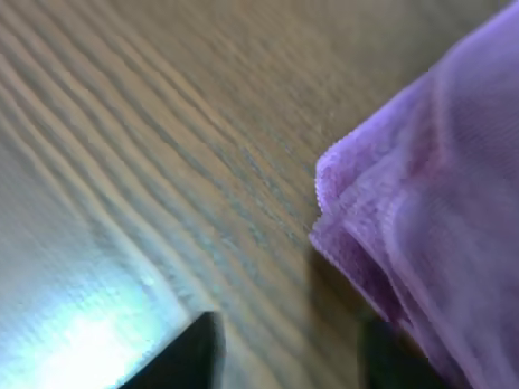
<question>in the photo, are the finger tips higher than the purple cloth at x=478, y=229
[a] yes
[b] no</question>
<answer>[b] no</answer>
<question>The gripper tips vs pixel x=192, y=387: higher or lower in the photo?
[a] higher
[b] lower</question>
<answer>[a] higher</answer>
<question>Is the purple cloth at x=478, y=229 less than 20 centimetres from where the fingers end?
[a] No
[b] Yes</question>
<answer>[b] Yes</answer>
